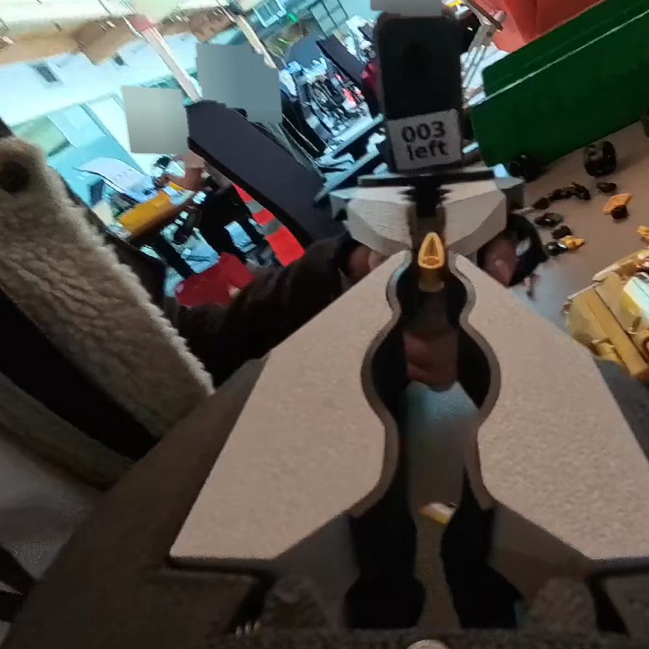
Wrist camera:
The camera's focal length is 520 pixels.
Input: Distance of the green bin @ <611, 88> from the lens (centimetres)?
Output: approximately 50.2 cm
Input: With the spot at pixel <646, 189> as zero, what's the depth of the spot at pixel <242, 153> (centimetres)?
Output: approximately 91.2 cm
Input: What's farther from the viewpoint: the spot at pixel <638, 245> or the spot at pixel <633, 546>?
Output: the spot at pixel <638, 245>
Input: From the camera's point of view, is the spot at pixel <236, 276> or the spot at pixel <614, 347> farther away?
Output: the spot at pixel <236, 276>
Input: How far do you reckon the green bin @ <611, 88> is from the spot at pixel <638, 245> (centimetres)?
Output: approximately 25.4 cm
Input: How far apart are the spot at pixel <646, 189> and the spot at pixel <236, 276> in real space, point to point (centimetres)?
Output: approximately 325.5 cm
